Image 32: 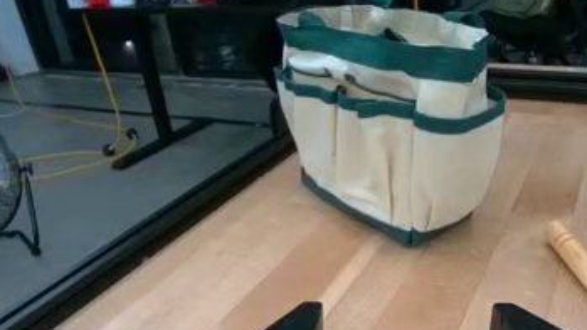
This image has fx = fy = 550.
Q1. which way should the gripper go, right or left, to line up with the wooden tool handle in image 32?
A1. right

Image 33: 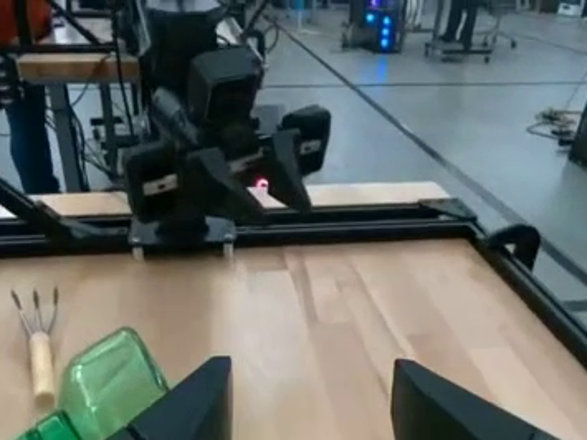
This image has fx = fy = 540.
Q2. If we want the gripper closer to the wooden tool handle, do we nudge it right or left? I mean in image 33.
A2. left

